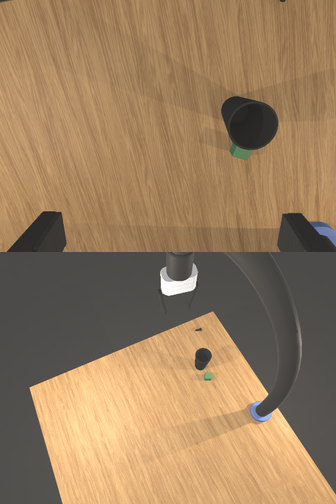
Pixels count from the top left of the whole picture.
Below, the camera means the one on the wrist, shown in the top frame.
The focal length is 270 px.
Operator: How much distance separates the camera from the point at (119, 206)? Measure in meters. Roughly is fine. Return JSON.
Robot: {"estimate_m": 0.53}
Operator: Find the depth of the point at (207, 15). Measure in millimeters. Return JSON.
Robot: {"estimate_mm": 435}
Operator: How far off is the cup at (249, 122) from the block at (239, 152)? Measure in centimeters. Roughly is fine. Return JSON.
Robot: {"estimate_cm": 6}
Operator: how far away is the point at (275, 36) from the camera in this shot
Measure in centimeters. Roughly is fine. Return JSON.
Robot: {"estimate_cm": 44}
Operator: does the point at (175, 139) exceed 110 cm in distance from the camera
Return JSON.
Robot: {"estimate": false}
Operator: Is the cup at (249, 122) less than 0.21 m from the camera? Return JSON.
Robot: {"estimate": false}
